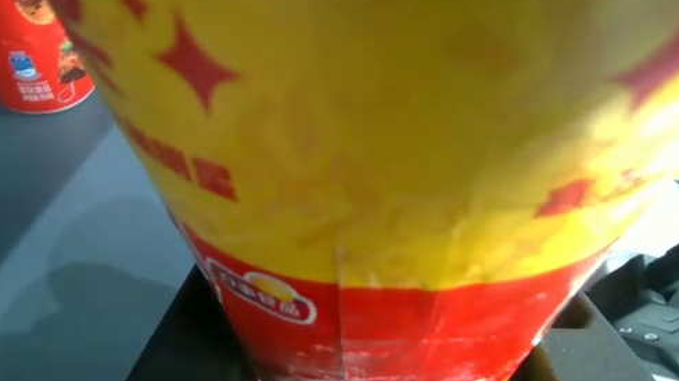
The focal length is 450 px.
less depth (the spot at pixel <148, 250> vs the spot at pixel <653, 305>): the spot at pixel <148, 250>
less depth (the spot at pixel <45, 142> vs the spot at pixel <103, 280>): the spot at pixel <103, 280>
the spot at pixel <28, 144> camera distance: 10.5 inches
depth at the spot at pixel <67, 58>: 10.4 inches
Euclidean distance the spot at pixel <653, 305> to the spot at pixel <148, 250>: 12.6 inches
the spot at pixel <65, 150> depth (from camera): 10.7 inches
